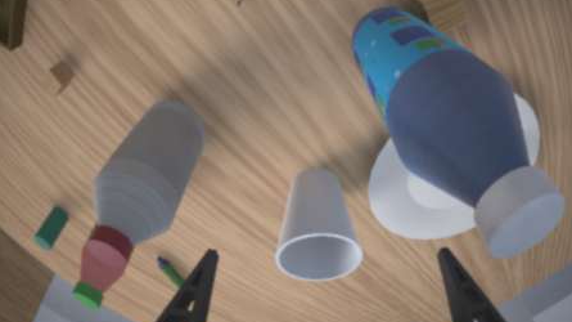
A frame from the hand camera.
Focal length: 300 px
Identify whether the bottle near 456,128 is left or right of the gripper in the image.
Right for the bottle near 456,128.

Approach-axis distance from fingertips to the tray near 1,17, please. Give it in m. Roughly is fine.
Around 0.15 metres to go.

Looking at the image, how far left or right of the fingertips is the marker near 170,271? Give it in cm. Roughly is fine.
Around 22 centimetres to the left.

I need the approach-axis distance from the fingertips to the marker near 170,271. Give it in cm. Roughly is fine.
Roughly 13 centimetres.

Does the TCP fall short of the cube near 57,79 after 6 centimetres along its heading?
yes

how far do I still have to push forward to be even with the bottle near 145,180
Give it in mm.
51 millimetres along the approach axis.

